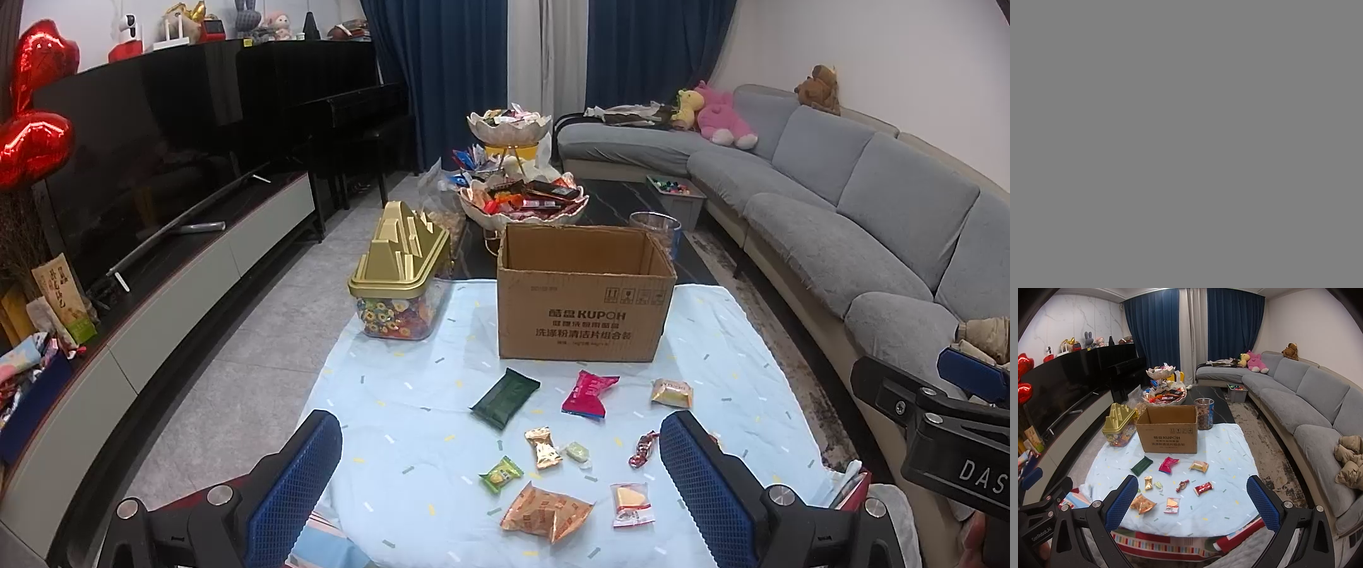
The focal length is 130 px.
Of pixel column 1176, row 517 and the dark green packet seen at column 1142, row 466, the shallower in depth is pixel column 1176, row 517.
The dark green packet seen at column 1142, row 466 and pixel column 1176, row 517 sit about 24.5 centimeters from each other.
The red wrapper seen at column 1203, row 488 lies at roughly 40.1 centimeters from the camera.
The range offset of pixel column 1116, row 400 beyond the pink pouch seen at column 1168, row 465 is 133.5 centimeters.
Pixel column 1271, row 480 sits 83.1 centimeters from the camera.
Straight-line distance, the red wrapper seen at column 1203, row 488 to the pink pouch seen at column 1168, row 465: 15.5 centimeters.
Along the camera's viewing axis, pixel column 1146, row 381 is 260.6 centimeters out.
